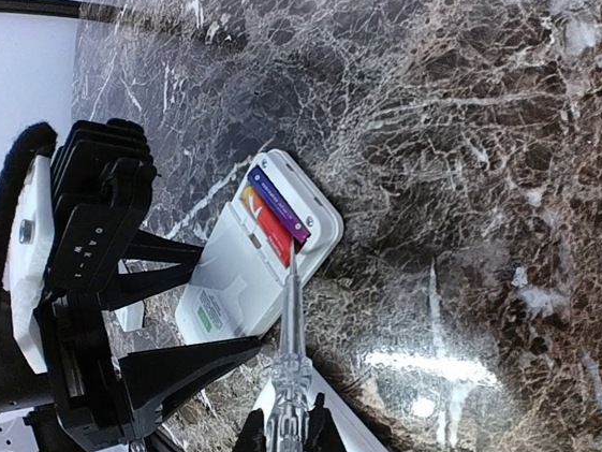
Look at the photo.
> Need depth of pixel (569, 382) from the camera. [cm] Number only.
8.5
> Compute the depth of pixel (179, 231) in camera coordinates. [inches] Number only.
9.8
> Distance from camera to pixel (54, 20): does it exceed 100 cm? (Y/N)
N
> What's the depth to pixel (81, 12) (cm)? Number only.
54.0
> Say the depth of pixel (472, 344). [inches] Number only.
4.3
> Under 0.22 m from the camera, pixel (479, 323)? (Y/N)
Y
